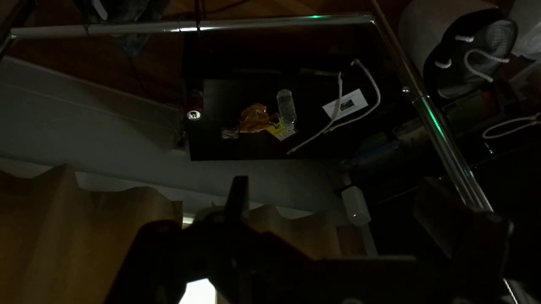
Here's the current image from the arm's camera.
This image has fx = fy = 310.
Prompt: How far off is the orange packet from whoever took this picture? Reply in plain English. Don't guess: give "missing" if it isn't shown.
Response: 1.28m from the camera.

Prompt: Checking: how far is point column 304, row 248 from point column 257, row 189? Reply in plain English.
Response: ~0.40m

